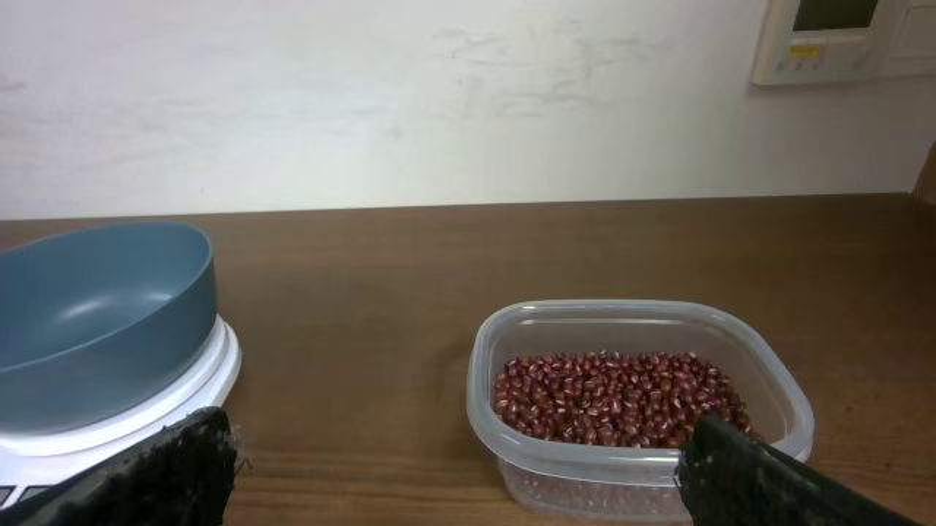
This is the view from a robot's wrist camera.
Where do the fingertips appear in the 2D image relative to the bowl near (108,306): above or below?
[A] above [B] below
B
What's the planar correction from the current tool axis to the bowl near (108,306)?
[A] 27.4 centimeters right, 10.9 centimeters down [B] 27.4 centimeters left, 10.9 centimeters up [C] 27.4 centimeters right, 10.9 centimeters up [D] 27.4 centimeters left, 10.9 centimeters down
D
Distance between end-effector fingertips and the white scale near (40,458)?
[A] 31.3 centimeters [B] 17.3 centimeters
A
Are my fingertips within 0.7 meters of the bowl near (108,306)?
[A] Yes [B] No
A
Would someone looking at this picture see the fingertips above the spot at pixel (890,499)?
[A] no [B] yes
B
